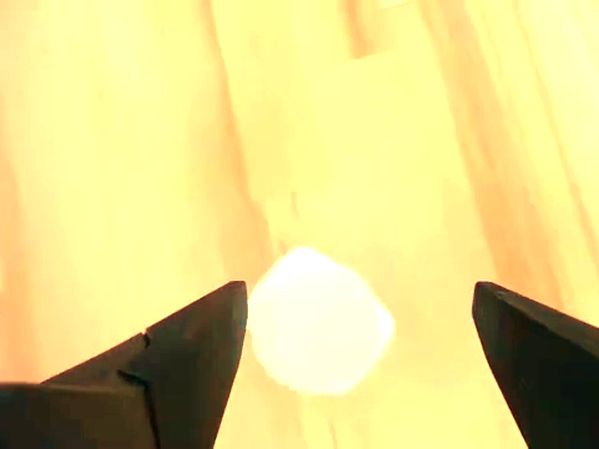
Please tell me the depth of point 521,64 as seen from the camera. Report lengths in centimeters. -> 21.1 cm.
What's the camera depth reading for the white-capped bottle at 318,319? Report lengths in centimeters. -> 12.8 cm.
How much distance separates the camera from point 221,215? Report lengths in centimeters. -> 21.5 cm.
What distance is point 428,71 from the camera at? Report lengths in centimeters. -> 21.6 cm.
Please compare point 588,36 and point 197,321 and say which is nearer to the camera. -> Point 197,321.
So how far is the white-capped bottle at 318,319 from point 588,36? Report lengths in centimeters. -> 21.7 cm.
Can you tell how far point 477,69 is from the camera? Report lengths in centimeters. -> 21.3 cm.
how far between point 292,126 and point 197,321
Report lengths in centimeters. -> 15.7 cm.
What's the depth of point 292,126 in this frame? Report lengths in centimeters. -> 21.9 cm.
